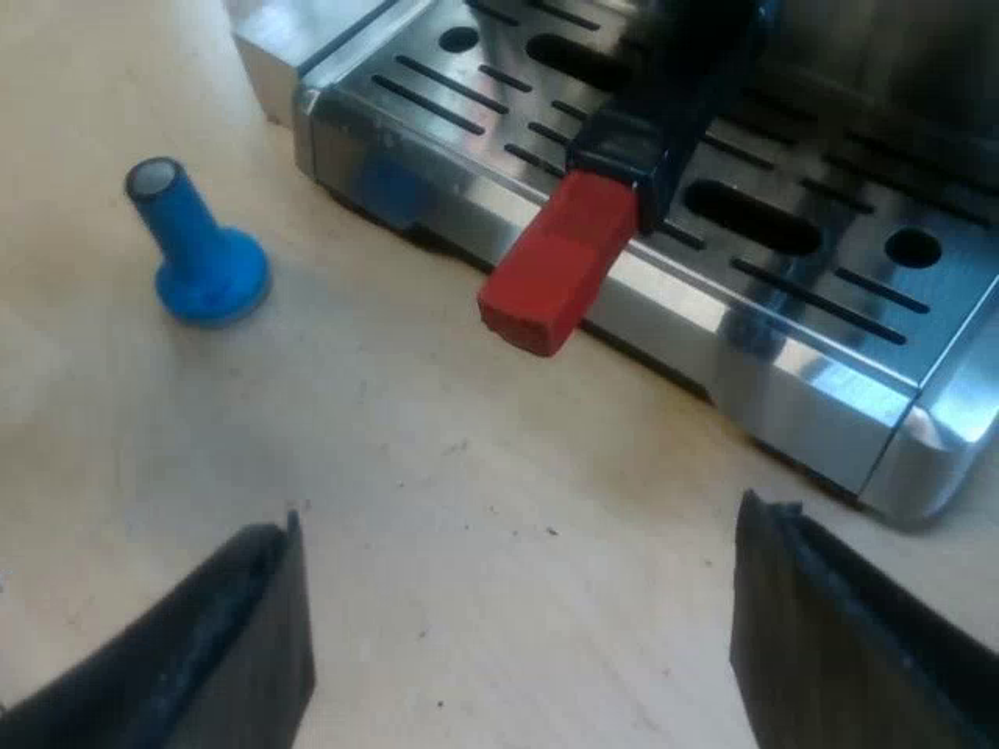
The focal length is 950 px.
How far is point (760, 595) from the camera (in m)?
0.11
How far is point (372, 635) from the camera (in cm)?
34.3
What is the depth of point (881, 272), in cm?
33.4
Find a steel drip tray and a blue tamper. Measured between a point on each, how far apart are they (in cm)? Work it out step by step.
Steel drip tray: pixel (814, 281), depth ≈ 33.5 cm
Blue tamper: pixel (213, 273), depth ≈ 42.0 cm
Difference across the image ≈ 23.7 cm
Depth difference = 42.0 - 33.5 = 8.5 cm
Straight-line distance = √(difference across the image² + depth difference²) = √(23.7² + 8.5²) = 25.2 cm
